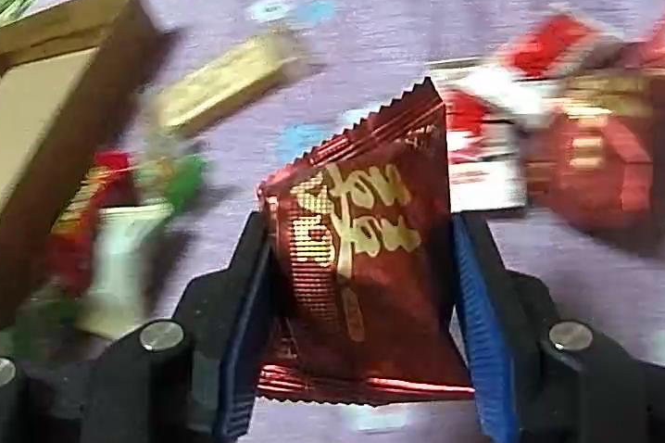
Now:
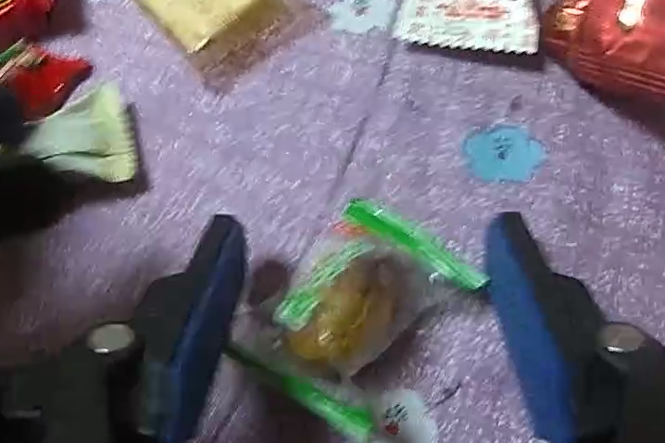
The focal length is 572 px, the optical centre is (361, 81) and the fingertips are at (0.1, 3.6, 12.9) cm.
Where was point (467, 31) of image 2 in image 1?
[459, 197]
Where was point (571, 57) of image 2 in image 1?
[549, 202]
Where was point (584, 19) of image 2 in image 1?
[554, 170]
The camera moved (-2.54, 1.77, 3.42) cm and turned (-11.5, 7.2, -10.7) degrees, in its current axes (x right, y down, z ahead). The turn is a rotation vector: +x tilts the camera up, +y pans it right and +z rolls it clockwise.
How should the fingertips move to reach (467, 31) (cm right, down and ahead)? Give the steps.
Same point in image 1: (459, 197)
Lens distortion: small
Corrected for the turn = (459, 197) rotated by (11.5, -7.2, 10.7) degrees = (373, 89)
Parallax in x = 373 - 467 = -94 px
Pixels from centre = 373 - 361 = 12 px
Depth = (focal length * move right - pixels from centre * move ahead) / parallax = (572 * (-2.54) - 12 * 3.42) / (-94) = (-1452.88 - 41.04) / (-94) = -1493.92 / (-94) = 15.9 cm
Right of the camera = (x - centre x) * depth / focal length = (467 - 361) * 15.9 / 572 = 2.9 cm
Down from the camera = (y - centre y) * depth / focal length = (31 - 81) * 15.9 / 572 = -1.4 cm
From the fingertips = (right, down, depth) - fingertips = (2.9, -1.4, 15.9) - (0.1, 3.6, 12.9) = (2.8, -5.0, 3.0) cm
Would closing now pinch that exact spot? no
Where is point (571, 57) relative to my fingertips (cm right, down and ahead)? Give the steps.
Same point in image 1: (549, 202)
Lens distortion: small
Corrected for the turn = (549, 202) rotated by (11.5, -7.2, 10.7) degrees = (455, 108)
Parallax in x = 455 - 571 = -116 px
Pixels from centre = 455 - 361 = 94 px
Depth = (focal length * move right - pixels from centre * move ahead) / parallax = (572 * (-2.54) - 94 * 3.42) / (-116) = (-1452.88 - 321.48) / (-116) = -1774.36 / (-116) = 15.3 cm
Right of the camera ~ 5.9 cm
Down from the camera ~ -0.7 cm
From the fingertips = (right, down, depth) - fingertips = (5.9, -0.7, 15.3) - (0.1, 3.6, 12.9) = (5.8, -4.3, 2.4) cm
Would closing now pinch that exact spot? no
